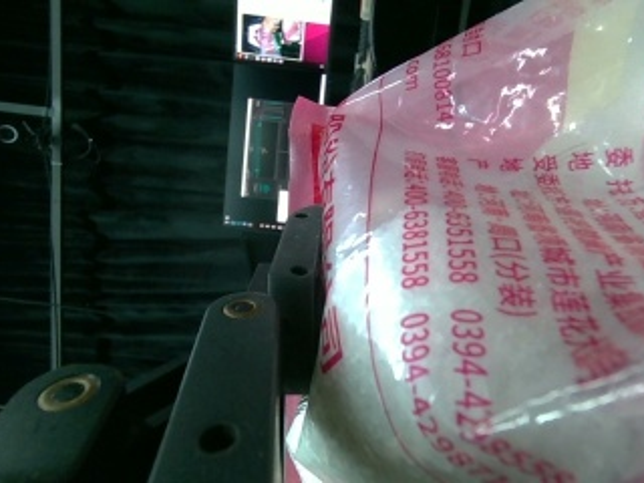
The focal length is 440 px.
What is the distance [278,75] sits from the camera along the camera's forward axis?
1.528 meters

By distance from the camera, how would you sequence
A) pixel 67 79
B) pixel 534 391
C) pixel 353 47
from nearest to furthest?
pixel 534 391 < pixel 353 47 < pixel 67 79

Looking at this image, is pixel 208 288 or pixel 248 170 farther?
pixel 208 288

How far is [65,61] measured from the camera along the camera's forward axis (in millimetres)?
1771

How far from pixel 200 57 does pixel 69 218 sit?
0.888m

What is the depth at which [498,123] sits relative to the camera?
0.144 meters

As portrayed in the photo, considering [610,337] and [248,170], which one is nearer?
[610,337]

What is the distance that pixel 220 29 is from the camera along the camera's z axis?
1712mm

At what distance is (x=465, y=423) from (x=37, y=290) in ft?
7.655

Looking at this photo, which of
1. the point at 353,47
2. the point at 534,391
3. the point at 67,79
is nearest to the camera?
the point at 534,391

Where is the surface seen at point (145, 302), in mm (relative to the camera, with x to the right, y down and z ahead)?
(-775, 273, 1987)

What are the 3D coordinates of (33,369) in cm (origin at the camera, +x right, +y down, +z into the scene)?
(-133.2, 59.3, 210.4)

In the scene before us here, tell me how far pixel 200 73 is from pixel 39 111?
0.667m

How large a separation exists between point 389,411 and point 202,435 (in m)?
0.029

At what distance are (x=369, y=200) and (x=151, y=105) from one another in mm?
1918

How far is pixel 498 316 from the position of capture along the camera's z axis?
0.226 ft

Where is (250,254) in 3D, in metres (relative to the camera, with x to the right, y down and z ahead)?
(-0.284, 0.053, 1.788)

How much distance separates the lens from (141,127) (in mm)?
1826

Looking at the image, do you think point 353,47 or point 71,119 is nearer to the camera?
point 353,47

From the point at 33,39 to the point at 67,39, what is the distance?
0.415 ft

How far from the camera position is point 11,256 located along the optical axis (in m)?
1.973

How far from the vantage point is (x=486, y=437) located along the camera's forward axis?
2.38 inches

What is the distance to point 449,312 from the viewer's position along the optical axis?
0.231 ft
